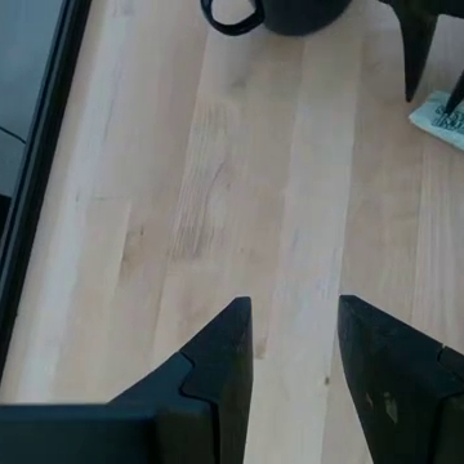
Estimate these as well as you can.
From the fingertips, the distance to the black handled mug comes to 29.3 cm.
